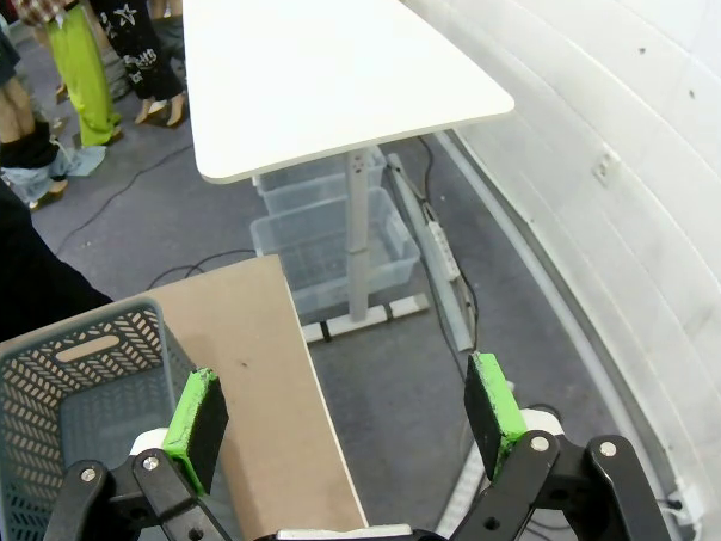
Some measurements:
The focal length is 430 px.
If you measured straight from point <336, 171> to point <227, 197> with a ruler, what would you get? Answer in metres. Answer: 0.50 meters
If you measured straight from point <154, 163> to point <34, 339> with a ruler, what would you get? Answer in metres. Answer: 1.93 meters
If you measured straight from point <597, 338> to point <578, 71> with a ruler, what would you get? Answer in metres. Answer: 0.89 meters
